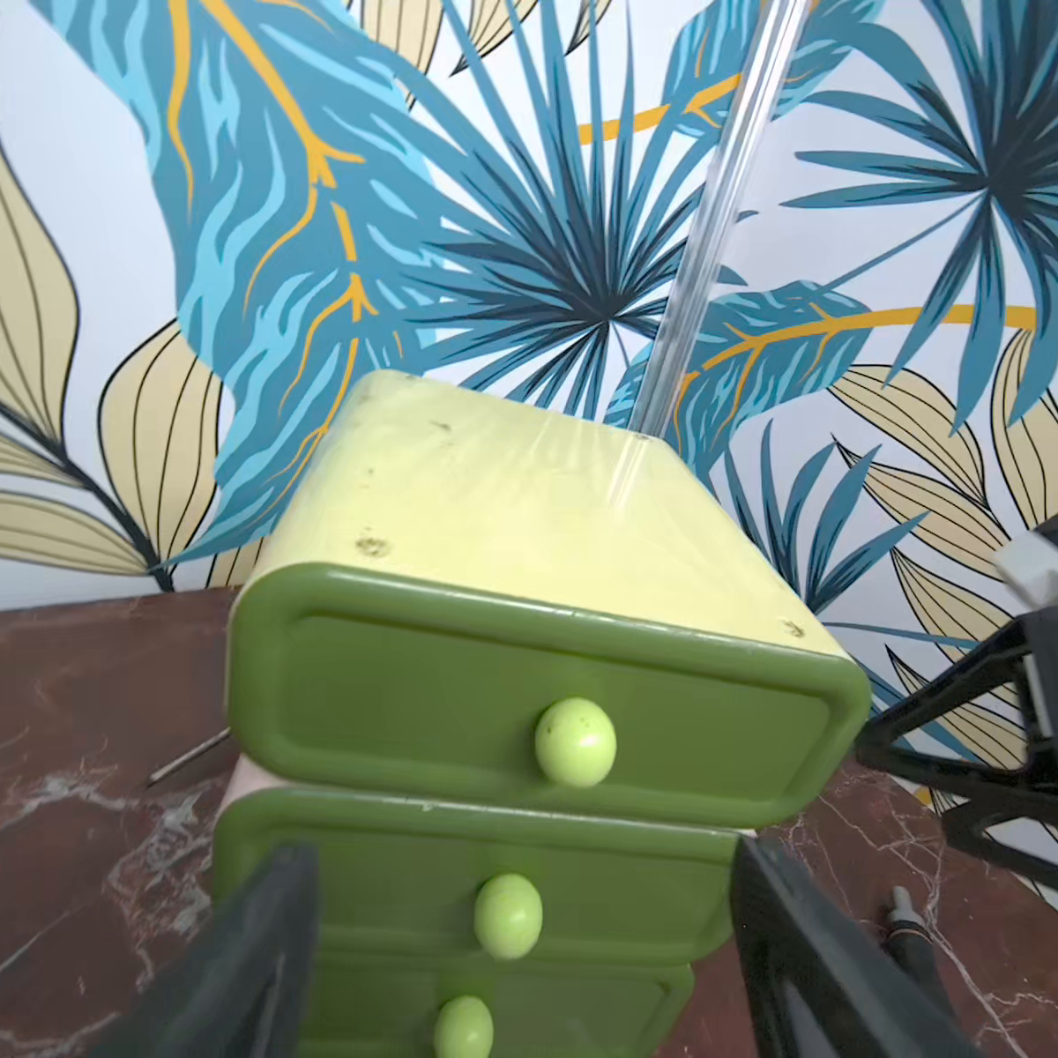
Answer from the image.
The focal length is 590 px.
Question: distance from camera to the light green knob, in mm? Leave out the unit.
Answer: 194

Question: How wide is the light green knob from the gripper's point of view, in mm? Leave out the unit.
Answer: 23

